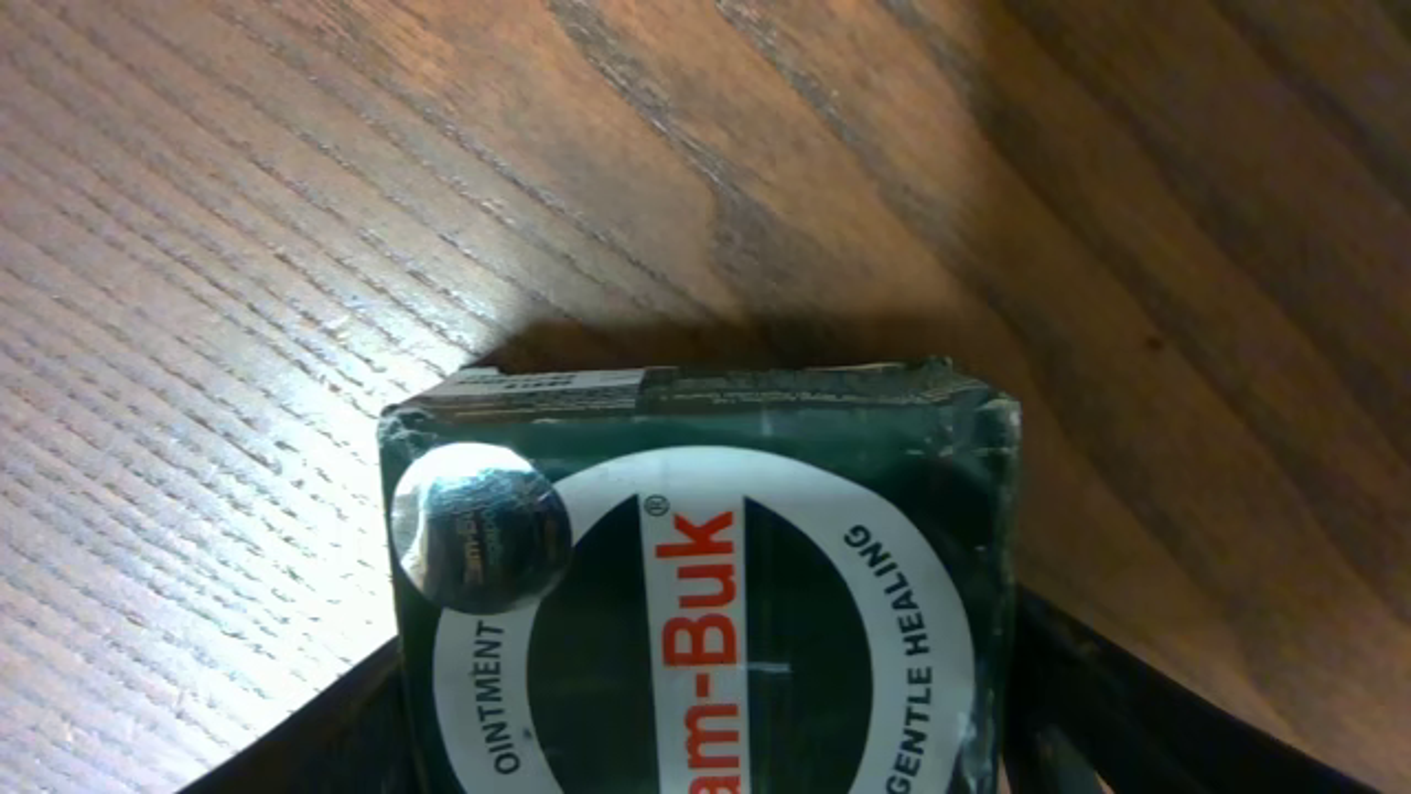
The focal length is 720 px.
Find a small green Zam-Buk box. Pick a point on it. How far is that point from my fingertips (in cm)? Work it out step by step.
Where the fingertips would meet: at (697, 656), depth: about 9.5 cm
Small green Zam-Buk box: at (702, 559), depth: about 6.8 cm
Ahead = object depth - fingertip depth = 6.8 - 9.5 = -2.7 cm
Right of the fingertips: about 0.1 cm
Down from the fingertips: about -1.9 cm
Total distance = sqrt(ahead^2 + right^2 + down^2) = sqrt((-2.7)^2 + 0.1^2 + (-1.9)^2) = 3.3 cm
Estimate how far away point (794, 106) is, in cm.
8.3
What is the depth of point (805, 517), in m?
0.067
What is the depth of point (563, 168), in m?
0.084
